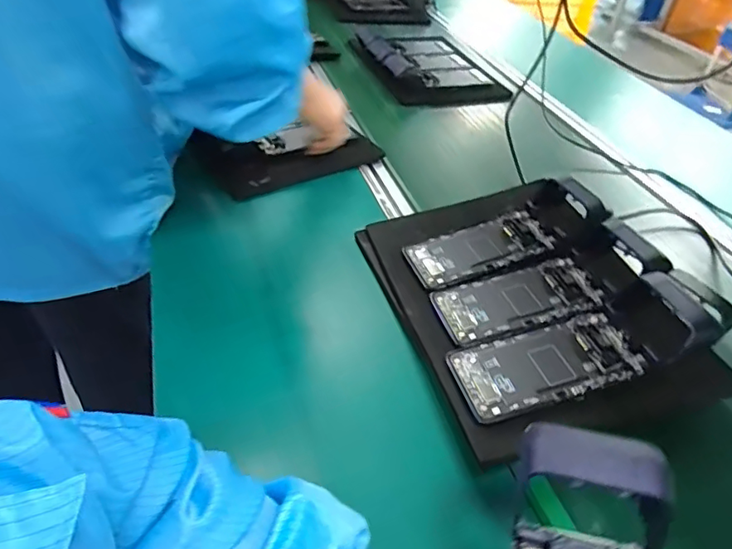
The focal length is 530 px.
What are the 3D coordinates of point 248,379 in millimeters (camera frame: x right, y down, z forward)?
(-157, 140, 717)

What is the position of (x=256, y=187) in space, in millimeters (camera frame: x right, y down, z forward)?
(-149, -118, 731)

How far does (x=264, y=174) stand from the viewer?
0.748m

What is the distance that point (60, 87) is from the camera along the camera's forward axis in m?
0.470

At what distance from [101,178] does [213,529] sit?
408 millimetres

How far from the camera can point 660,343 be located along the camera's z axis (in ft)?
1.482

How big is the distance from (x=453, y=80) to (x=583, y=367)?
0.802 m

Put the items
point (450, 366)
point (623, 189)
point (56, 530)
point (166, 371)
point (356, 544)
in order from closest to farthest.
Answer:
point (56, 530) → point (356, 544) → point (450, 366) → point (166, 371) → point (623, 189)

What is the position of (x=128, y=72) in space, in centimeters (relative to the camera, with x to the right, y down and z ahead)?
(-22.0, -18.7, 49.9)

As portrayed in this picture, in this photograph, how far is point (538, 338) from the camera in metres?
0.486

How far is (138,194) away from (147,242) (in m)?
0.069

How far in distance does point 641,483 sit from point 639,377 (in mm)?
179

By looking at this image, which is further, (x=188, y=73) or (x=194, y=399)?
(x=194, y=399)

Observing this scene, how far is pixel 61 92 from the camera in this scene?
47.5 centimetres

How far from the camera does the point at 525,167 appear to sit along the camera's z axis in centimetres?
96.6

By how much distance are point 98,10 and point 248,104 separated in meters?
0.137

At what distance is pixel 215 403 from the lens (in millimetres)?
707

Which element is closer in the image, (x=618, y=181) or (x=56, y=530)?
(x=56, y=530)

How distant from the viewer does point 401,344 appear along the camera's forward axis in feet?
2.317

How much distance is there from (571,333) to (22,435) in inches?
16.70

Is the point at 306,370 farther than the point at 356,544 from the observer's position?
Yes

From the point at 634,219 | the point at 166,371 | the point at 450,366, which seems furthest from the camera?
the point at 634,219

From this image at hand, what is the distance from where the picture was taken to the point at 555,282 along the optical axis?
1.767 feet
